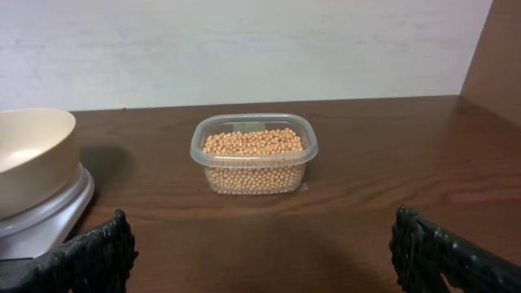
| the scale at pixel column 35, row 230 from gripper fingertips | 30.2 centimetres |
| left or right from the jaws to the bowl at pixel column 38, row 143 | Left |
| the bowl at pixel column 38, row 143 depth along approach from the fingertips | 24.7 centimetres |
